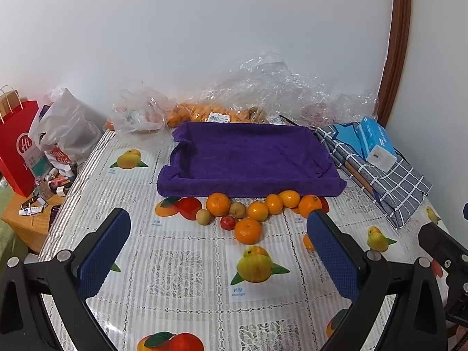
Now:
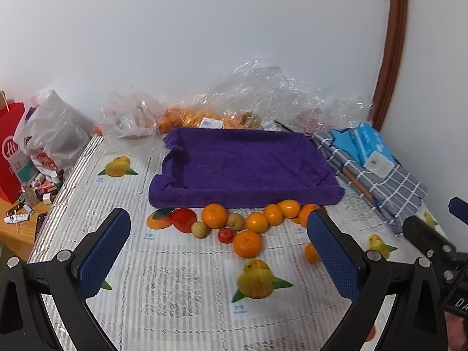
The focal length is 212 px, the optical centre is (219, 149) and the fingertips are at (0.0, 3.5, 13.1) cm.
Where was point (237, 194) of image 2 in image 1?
[241, 184]
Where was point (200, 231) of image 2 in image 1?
[204, 218]
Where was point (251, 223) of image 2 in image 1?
[252, 211]
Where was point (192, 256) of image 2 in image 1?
[196, 241]
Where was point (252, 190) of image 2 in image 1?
[255, 180]
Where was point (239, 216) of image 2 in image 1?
[242, 204]
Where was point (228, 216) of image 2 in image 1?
[231, 205]
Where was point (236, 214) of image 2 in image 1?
[238, 202]
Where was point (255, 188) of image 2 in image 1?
[258, 179]
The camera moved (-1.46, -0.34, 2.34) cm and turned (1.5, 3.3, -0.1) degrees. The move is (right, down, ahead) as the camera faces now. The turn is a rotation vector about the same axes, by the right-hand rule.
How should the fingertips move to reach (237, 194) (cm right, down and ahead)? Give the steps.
Match in image 1: (241, 184)
Lens distortion: small
Without the rotation = (241, 184) rotated by (-1.5, -3.3, 0.1) degrees = (229, 190)
Shift in x = 229 - 237 = -8 px, too small to triangulate
Depth: about 34.4 cm
Right of the camera: about 3.1 cm
Down from the camera: about 7.4 cm
From the fingertips = (right, down, depth) - fingertips = (3.1, 7.4, 34.4) - (0.0, 3.5, 13.1) = (3.1, 3.9, 21.3) cm
Would closing now pinch that exact spot? no
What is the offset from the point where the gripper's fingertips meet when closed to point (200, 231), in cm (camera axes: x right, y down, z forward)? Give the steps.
Match in image 1: (204, 218)
Lens distortion: small
Without the rotation = (204, 218) rotated by (-1.5, -3.3, 0.1) degrees = (191, 225)
Shift in x = 191 - 200 = -9 px, too small to triangulate
Depth: about 29.8 cm
Right of the camera: about -2.8 cm
Down from the camera: about 12.1 cm
From the fingertips = (right, down, depth) - fingertips = (-2.8, 12.1, 29.8) - (0.0, 3.5, 13.1) = (-2.8, 8.6, 16.7) cm
Would closing now pinch that exact spot? no
